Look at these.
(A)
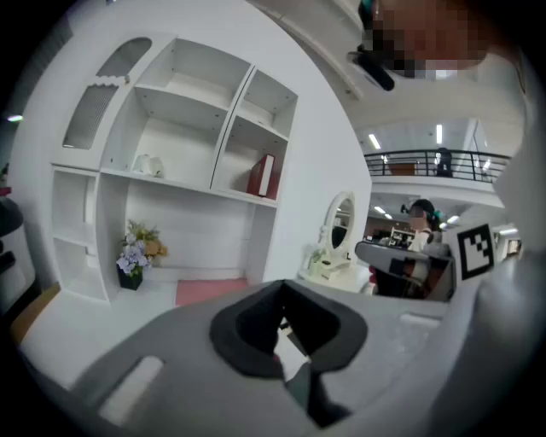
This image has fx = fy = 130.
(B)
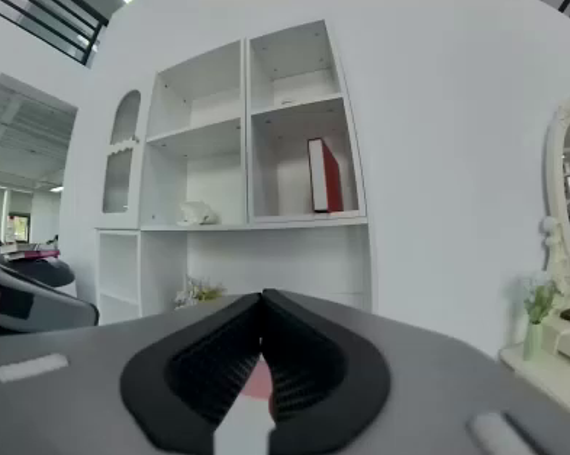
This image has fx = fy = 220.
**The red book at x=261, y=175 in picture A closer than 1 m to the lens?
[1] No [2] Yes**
[2] Yes

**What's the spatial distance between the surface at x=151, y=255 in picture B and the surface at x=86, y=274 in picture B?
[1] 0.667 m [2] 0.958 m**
[2] 0.958 m

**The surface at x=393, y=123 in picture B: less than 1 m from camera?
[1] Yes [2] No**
[1] Yes

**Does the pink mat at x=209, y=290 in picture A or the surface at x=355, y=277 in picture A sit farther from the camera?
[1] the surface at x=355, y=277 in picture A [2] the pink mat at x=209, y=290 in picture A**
[1] the surface at x=355, y=277 in picture A

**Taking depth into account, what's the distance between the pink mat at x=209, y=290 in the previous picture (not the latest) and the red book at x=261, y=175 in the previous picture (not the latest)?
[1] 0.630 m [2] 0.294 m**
[1] 0.630 m

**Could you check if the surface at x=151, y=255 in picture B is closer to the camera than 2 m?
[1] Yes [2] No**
[1] Yes

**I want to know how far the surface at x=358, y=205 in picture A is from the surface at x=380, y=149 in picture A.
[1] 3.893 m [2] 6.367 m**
[1] 3.893 m

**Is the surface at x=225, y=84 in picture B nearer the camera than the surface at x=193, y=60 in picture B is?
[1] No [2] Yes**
[1] No

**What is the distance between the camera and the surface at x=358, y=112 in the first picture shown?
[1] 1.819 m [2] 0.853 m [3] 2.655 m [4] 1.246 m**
[3] 2.655 m

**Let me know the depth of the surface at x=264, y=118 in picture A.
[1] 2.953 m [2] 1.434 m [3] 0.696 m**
[3] 0.696 m

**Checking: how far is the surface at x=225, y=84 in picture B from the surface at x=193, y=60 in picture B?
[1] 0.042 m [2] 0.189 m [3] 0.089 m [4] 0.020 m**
[2] 0.189 m

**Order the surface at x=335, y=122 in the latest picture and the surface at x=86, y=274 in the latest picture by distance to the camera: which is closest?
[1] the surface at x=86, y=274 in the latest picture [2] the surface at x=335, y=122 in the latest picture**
[2] the surface at x=335, y=122 in the latest picture

